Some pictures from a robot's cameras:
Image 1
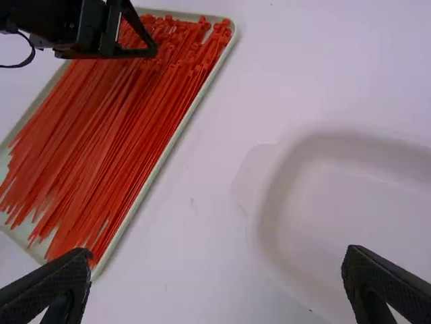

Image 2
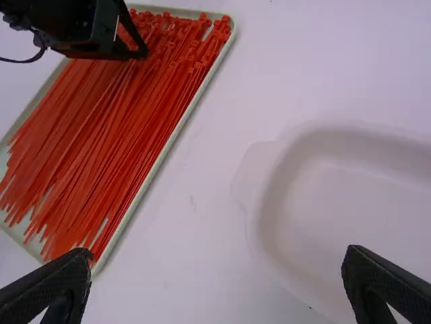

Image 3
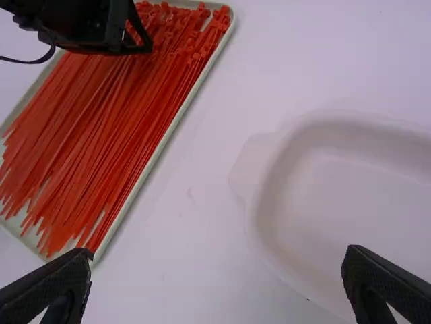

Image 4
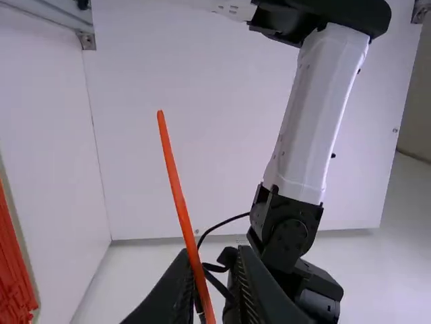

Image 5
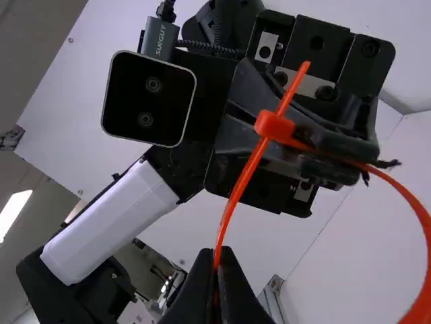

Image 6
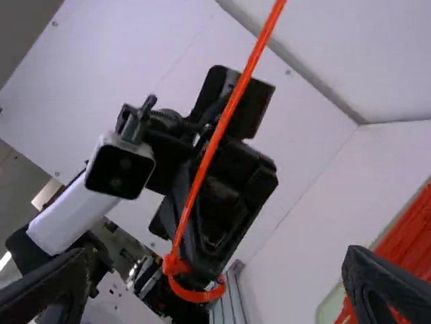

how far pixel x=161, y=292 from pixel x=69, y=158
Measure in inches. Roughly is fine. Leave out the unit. 52
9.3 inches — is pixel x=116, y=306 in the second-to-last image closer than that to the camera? no
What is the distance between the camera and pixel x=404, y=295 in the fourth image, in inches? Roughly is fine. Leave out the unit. 28
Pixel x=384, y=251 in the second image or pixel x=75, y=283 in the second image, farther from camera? pixel x=384, y=251 in the second image
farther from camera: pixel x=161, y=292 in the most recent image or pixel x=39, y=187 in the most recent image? pixel x=39, y=187 in the most recent image
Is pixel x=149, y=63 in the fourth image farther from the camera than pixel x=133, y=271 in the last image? no
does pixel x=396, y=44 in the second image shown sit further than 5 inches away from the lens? yes
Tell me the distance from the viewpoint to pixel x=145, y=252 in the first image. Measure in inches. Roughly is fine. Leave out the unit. 11
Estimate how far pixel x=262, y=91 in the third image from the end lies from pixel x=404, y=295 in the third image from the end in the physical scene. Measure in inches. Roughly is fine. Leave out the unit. 27
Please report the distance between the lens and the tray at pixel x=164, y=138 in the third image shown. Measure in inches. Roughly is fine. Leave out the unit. 11
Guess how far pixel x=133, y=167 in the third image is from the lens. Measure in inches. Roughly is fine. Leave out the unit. 11
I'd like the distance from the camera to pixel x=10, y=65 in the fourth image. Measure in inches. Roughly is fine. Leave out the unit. 17
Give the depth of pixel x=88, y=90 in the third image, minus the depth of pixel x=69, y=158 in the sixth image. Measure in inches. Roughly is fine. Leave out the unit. -19
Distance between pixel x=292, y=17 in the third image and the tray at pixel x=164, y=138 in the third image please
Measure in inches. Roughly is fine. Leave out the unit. 9
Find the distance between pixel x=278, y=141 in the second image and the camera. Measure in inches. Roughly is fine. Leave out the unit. 9
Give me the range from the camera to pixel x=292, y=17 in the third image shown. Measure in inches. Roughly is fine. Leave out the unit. 13
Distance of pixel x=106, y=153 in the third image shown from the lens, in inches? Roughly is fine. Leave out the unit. 12
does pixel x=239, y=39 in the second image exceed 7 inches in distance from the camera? yes
